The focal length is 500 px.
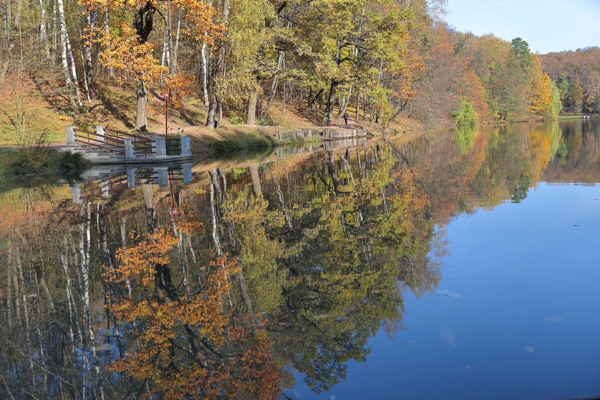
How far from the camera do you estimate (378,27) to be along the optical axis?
40.9 m

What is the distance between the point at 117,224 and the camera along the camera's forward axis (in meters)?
9.89

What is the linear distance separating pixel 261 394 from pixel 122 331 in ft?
6.22

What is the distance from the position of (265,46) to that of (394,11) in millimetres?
11512

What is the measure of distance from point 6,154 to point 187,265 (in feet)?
56.0

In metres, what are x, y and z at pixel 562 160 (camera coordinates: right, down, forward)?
(11.34, -1.70, 21.50)

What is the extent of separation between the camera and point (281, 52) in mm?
38438

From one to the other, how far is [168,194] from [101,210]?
2.42 m

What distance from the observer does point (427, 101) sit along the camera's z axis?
59.2 meters

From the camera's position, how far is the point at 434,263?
22.6ft

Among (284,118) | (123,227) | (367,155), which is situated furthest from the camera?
(284,118)

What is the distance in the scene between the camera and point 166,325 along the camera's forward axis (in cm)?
516

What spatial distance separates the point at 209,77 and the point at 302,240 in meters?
29.6

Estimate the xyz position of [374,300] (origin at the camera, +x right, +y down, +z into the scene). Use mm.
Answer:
(849, 1155, 5695)

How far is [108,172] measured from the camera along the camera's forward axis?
69.3 ft

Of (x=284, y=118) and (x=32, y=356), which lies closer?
(x=32, y=356)

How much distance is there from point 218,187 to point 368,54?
102 feet

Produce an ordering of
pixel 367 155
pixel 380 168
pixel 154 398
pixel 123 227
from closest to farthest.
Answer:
pixel 154 398
pixel 123 227
pixel 380 168
pixel 367 155

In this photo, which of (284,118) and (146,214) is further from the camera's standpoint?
(284,118)

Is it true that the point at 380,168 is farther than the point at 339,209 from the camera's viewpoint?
Yes

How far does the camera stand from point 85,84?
34.9m

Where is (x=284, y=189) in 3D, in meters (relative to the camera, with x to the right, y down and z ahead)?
(-0.44, -0.32, 14.48)

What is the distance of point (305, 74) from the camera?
38.3 metres
